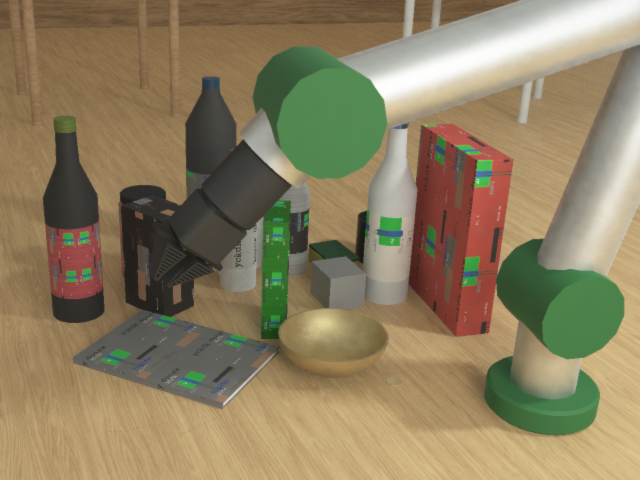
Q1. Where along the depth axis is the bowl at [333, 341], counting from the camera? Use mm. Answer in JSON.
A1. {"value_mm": 1188}

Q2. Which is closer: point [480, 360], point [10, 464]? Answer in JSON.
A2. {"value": "point [10, 464]"}

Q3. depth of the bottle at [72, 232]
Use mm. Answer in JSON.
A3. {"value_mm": 1168}

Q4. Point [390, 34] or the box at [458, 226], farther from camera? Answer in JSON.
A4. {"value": "point [390, 34]"}

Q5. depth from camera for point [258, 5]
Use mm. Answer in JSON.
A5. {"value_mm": 4097}

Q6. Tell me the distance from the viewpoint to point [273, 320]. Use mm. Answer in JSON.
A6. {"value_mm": 1192}

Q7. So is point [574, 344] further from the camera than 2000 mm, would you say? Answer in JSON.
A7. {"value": false}

